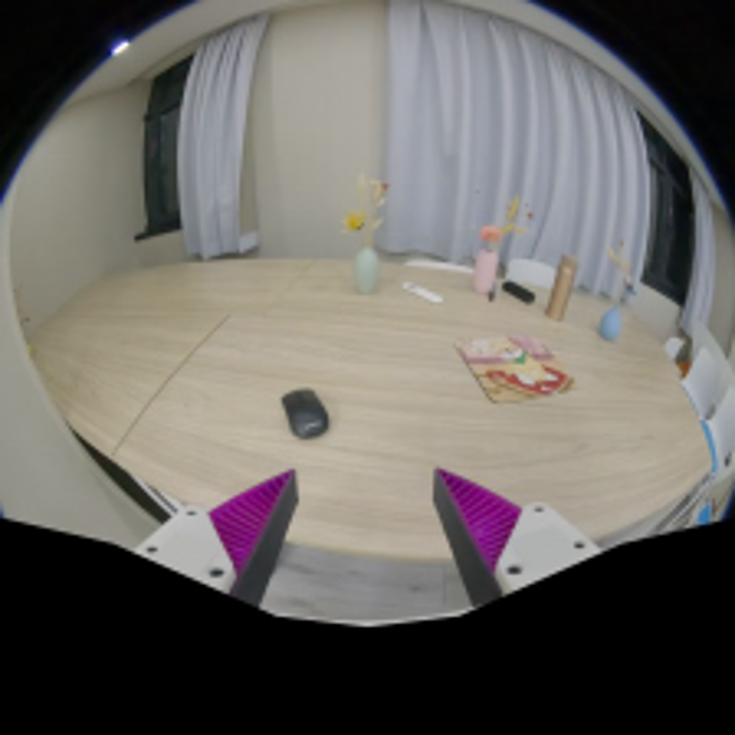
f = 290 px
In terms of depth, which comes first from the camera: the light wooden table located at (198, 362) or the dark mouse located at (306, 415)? the dark mouse
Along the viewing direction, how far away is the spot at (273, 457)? 14.8 in
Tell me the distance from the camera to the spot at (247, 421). 16.8 in
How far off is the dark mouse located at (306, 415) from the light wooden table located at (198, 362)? 12.5 in
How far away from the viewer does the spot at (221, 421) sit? 16.5 in
